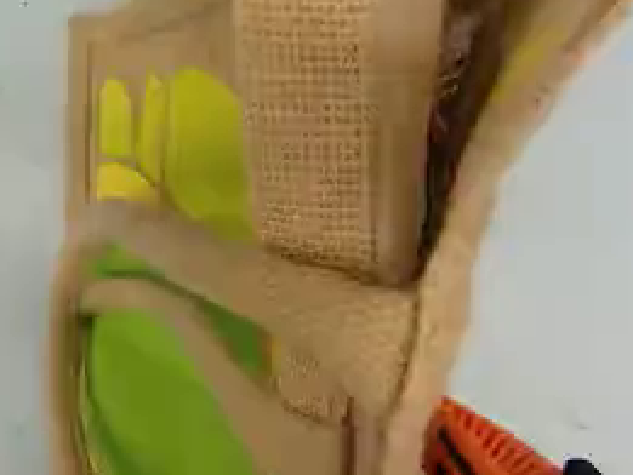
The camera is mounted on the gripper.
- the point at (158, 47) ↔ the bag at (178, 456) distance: 8 in.
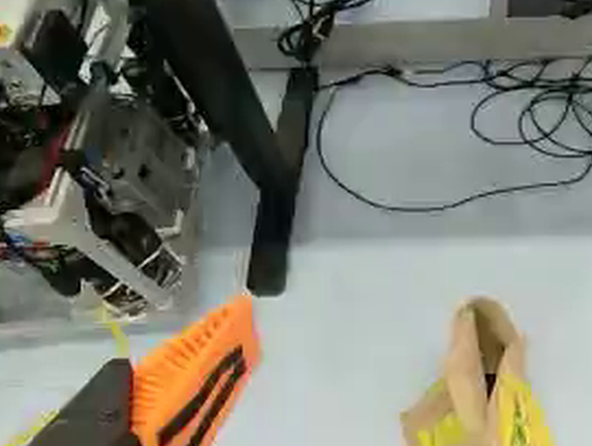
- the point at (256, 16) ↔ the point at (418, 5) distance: 14 in.
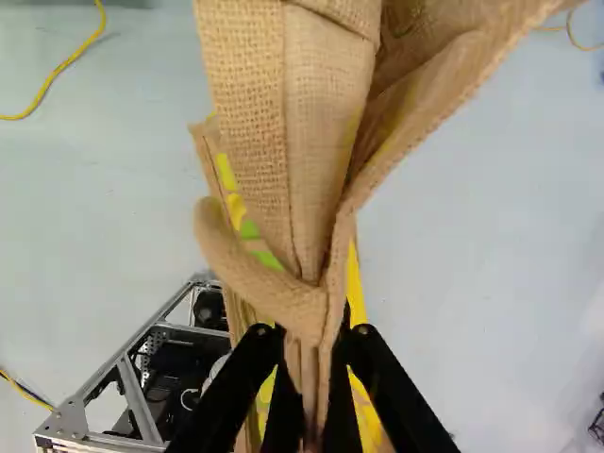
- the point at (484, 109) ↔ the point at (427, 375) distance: 42 in.
